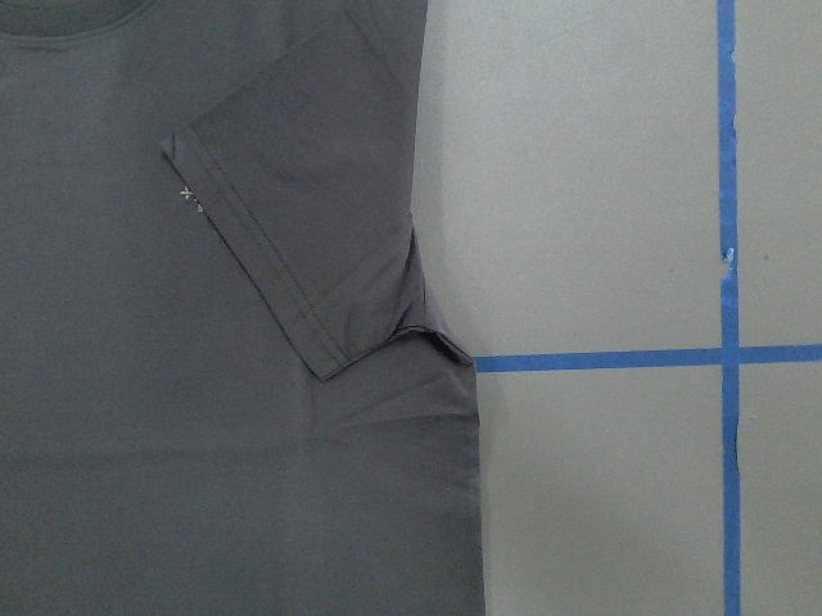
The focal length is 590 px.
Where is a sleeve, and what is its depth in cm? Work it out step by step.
Pixel: (298, 163)
Edges: (289, 48), (332, 376)
Span in the image = √((332 - 289)² + (376 - 48)²) = 331 px
Physical span ≈ 19.8 cm
Distance from the camera = focal length × physical span / span in the image = 590 × 19.8 / 331 = 35.3 cm
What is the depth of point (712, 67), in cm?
34.4
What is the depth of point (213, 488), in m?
0.37
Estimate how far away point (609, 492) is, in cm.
35.6
